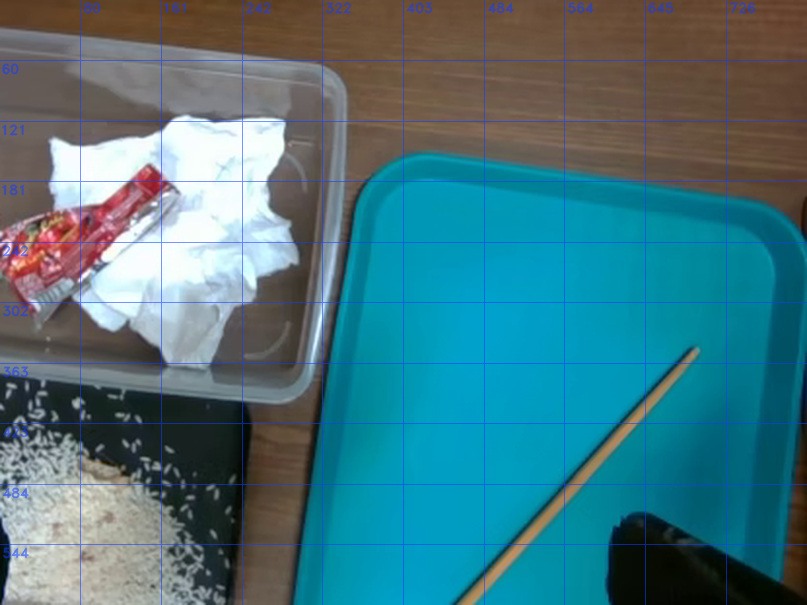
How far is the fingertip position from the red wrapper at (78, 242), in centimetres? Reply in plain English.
Measured at the fingertips, my distance to the red wrapper at (78, 242) is 35.0 centimeters.
